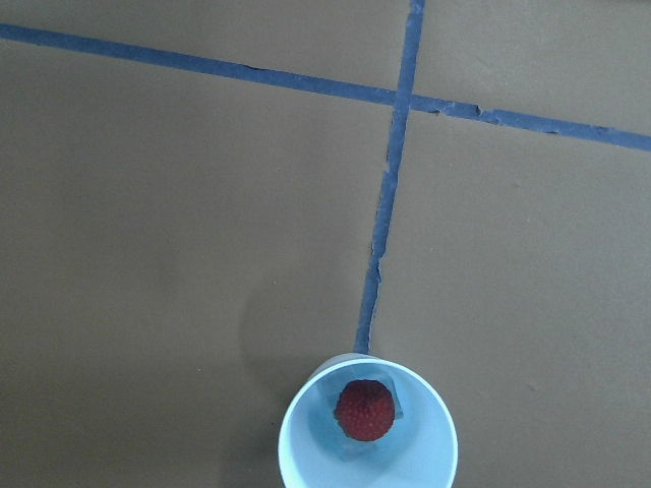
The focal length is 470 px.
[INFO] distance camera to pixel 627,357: 29.3cm
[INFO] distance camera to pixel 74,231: 29.0cm
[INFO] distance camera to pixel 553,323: 29.3cm
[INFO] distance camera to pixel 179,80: 29.8cm
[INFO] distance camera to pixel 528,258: 29.5cm
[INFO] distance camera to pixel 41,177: 29.2cm
